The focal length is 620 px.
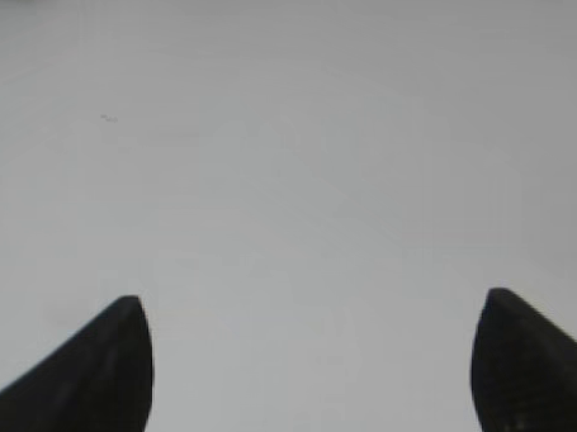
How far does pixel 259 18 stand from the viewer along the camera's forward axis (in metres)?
0.511

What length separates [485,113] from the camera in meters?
0.455

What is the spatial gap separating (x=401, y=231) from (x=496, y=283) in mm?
65

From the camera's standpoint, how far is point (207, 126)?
1.429 feet

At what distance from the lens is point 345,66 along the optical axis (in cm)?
48.0

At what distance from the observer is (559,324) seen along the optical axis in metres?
0.351

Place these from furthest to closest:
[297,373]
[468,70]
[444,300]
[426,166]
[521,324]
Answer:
[468,70], [426,166], [444,300], [297,373], [521,324]

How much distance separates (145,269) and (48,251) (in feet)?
0.186

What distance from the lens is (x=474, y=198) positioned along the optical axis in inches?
15.95

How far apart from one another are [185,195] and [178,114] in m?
0.073

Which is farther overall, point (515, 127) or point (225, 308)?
point (515, 127)

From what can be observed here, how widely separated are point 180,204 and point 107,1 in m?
0.220

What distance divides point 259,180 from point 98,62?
163 millimetres

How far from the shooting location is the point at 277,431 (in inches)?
12.26

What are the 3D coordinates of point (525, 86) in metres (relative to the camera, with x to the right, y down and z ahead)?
(0.184, -0.100, 0.474)

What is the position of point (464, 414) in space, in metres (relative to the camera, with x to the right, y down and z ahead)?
(0.091, 0.103, 0.319)

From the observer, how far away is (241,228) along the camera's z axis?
1.261 feet

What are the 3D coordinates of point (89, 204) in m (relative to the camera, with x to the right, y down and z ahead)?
(-0.122, -0.007, 0.392)

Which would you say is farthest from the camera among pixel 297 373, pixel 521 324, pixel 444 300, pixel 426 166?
pixel 426 166

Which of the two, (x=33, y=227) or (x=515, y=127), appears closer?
(x=33, y=227)

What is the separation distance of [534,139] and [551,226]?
7.7cm

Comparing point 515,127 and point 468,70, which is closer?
point 515,127

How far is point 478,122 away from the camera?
0.449 meters
